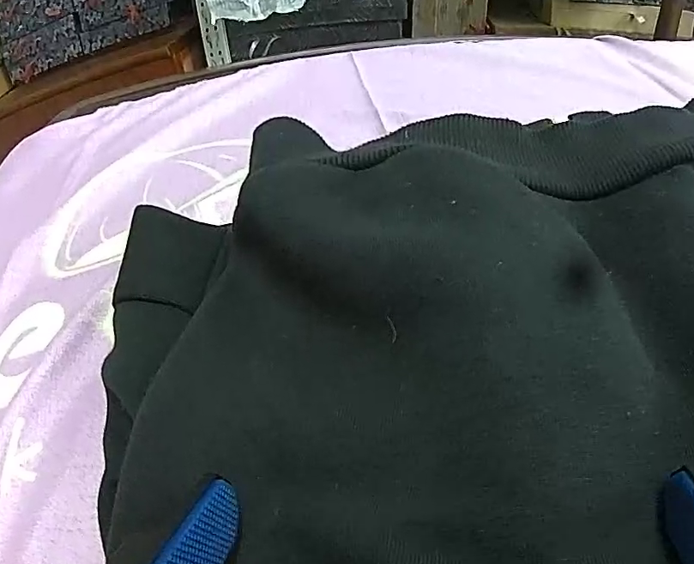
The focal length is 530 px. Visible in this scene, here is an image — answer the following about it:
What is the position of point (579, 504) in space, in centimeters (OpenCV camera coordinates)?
(4.4, 4.3, 8.8)

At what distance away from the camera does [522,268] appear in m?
0.123

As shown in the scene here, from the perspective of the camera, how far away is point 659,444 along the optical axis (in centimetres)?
9.3

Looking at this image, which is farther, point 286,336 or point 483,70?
point 483,70

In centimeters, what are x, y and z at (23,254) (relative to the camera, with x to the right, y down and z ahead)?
(-19.9, -2.0, 27.8)

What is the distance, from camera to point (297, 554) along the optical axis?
9.6cm

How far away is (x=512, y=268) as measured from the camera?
0.122 metres

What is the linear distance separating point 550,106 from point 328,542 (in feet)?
1.051

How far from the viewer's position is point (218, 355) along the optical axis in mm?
132

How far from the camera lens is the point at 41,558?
0.438ft

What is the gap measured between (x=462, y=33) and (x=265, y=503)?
1121 mm

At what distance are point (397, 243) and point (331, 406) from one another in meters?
0.042

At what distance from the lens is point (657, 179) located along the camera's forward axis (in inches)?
5.81

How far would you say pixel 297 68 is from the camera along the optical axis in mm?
440

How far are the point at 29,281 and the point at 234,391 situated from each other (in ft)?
0.669

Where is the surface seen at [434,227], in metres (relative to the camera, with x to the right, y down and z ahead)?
(0.022, -0.014, 0.131)

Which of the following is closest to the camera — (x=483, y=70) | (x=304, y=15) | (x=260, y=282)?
(x=260, y=282)

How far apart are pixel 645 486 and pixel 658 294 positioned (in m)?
0.053

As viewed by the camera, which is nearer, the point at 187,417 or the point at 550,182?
the point at 187,417

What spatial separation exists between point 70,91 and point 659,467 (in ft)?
4.026

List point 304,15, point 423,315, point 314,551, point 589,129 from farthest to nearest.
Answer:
point 304,15 > point 589,129 > point 423,315 > point 314,551

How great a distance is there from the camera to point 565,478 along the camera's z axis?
0.092m

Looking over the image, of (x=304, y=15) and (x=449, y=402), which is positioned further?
(x=304, y=15)
